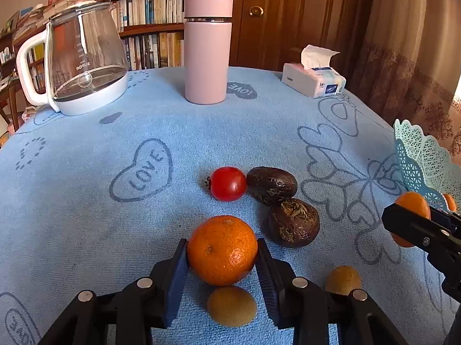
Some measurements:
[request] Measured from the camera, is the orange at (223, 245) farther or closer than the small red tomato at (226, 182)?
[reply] closer
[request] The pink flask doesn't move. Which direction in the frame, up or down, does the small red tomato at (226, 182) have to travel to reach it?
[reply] up
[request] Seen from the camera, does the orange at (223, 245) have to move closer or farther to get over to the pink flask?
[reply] farther
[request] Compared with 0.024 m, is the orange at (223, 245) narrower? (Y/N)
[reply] N.
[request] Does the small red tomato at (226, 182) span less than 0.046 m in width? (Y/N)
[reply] Y.
